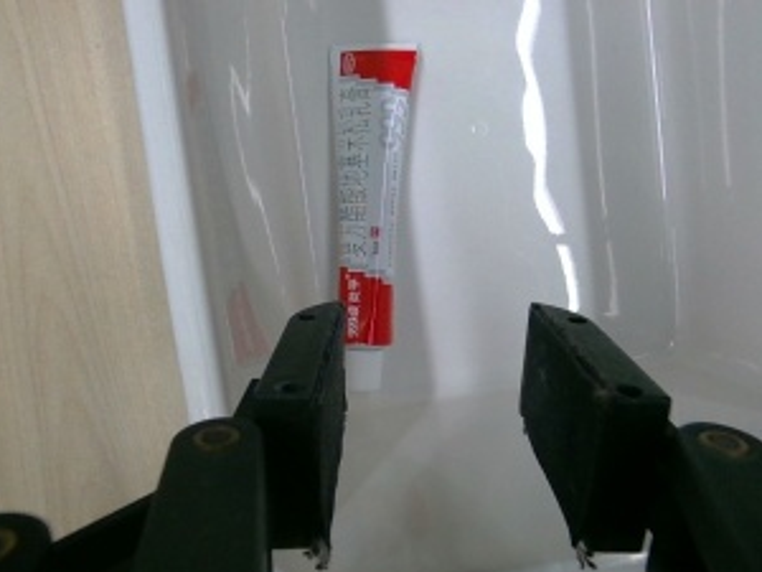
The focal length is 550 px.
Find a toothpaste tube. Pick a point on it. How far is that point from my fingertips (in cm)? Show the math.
Where the fingertips would meet: at (423, 337), depth ≈ 11.2 cm
Toothpaste tube: at (372, 69), depth ≈ 22.0 cm
Ahead = object depth - fingertip depth = 22.0 - 11.2 = 10.8 cm
Right of the fingertips ≈ -1.2 cm
Down from the fingertips ≈ -10.0 cm
Straight-line distance = √(ahead² + right² + down²) = √(10.8² + (-1.2)² + (-10.0)²) = 14.8 cm
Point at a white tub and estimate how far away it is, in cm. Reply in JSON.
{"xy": [664, 161], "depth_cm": 23.2}
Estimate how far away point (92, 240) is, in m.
0.225
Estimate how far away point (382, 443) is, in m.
0.237
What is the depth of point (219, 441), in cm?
6.8
